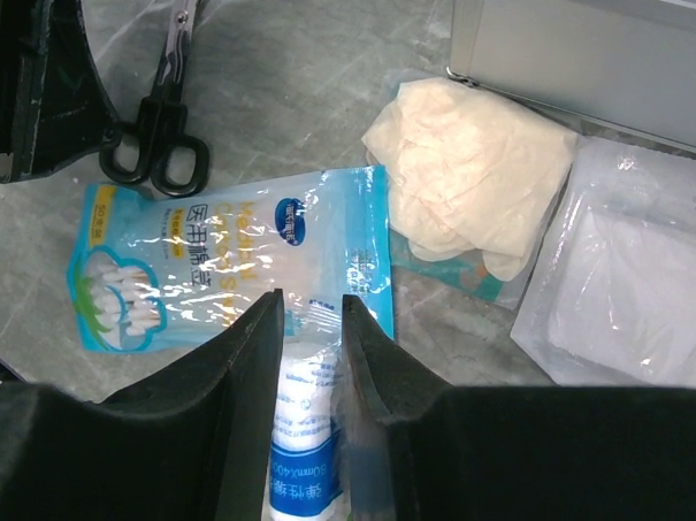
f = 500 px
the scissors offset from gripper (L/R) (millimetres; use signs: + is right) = -82
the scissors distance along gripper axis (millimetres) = 137
